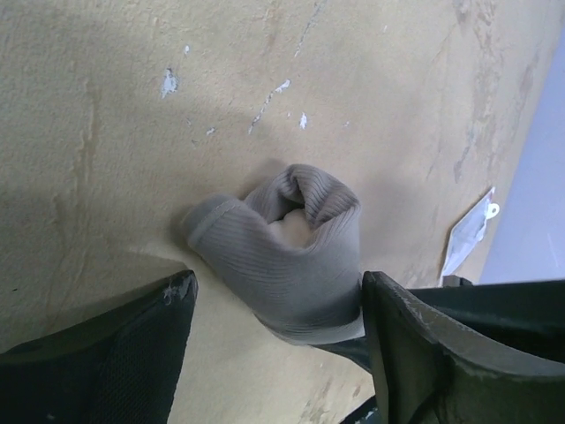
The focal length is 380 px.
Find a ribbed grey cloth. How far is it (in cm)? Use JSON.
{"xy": [296, 283], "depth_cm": 13.2}
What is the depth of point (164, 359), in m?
0.11
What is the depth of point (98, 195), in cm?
11.3
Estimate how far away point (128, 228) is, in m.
0.12
